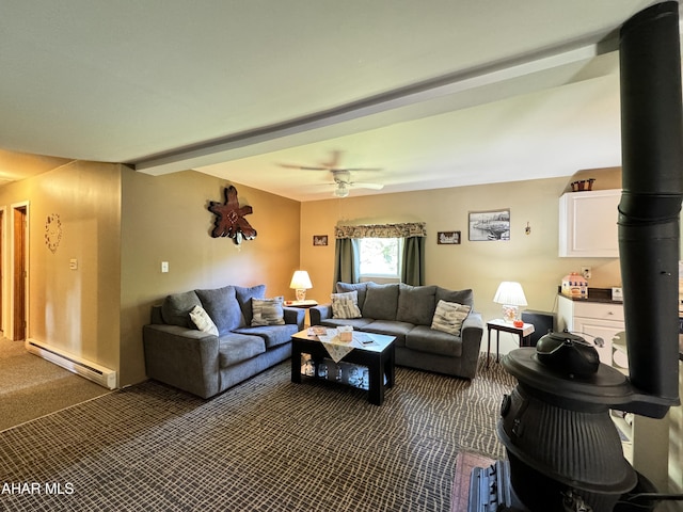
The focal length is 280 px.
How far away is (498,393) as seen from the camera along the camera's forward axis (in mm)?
2846

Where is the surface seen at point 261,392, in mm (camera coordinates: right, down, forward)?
(-802, 1372, 2793)

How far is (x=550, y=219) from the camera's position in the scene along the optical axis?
12.2 ft

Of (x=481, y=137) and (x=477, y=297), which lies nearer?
(x=481, y=137)

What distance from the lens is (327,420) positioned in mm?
2330

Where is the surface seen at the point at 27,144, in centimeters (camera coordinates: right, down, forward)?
(-260, -92, 229)

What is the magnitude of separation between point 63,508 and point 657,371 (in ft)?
9.50

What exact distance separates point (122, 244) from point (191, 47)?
237 cm

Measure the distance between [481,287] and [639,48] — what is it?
11.3ft

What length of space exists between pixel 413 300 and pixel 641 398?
2968 mm

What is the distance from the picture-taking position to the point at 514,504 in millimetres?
1156

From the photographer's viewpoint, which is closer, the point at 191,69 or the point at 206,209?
the point at 191,69

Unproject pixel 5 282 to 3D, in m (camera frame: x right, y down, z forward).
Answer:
(-5.21, 0.41, 4.30)

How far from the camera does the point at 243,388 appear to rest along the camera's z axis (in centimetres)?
286

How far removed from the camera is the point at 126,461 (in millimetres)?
1853

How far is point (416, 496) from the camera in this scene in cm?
160

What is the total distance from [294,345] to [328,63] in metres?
2.57

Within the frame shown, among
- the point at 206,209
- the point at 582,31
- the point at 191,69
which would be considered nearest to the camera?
the point at 582,31

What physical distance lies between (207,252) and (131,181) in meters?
1.18

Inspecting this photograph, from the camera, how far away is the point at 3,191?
4355 mm

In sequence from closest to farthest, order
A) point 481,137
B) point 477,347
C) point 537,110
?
1. point 537,110
2. point 481,137
3. point 477,347

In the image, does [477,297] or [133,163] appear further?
[477,297]

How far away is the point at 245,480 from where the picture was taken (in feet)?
5.60
